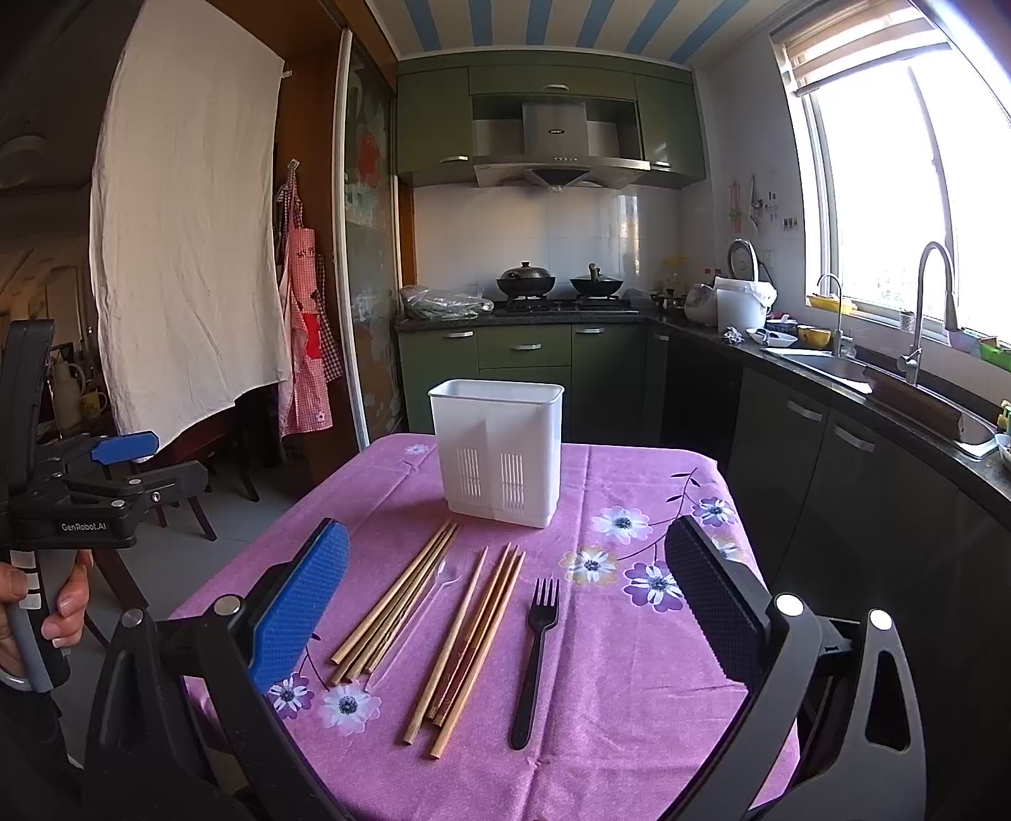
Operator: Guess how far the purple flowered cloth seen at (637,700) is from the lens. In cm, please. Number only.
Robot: 22.1
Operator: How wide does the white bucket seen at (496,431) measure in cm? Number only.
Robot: 14.0
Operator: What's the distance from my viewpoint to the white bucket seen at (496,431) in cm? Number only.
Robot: 40.8
